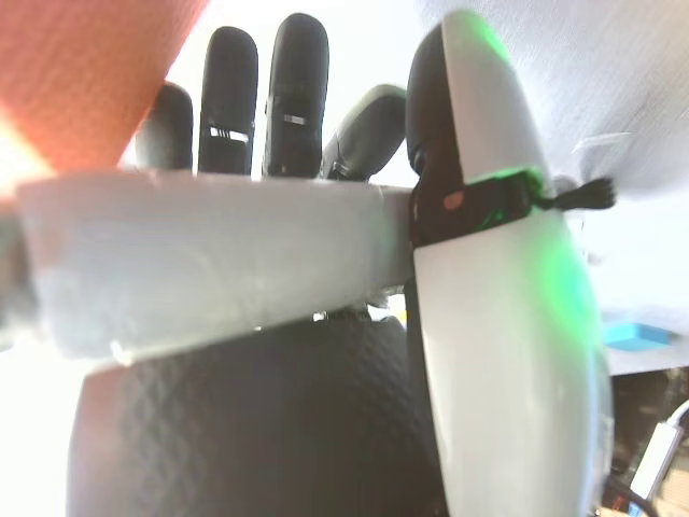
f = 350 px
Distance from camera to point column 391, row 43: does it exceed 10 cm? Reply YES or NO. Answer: YES.
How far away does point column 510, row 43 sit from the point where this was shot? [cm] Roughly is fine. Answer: 12 cm.
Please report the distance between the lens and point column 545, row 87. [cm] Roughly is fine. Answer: 13 cm.
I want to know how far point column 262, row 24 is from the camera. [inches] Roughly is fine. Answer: 5 in.
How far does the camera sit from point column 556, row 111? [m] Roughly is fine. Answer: 0.13 m.
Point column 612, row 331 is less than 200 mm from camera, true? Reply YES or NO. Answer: NO.
